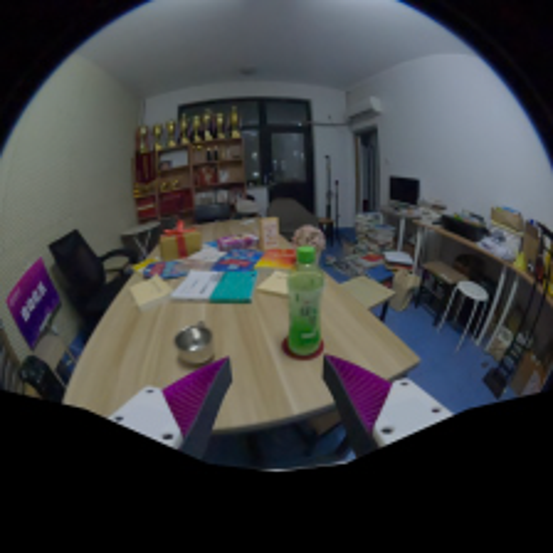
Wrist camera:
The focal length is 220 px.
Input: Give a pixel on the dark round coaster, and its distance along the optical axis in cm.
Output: 304,356, 41 cm
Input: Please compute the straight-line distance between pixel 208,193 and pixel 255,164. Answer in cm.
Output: 94
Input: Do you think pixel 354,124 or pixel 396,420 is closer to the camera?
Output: pixel 396,420
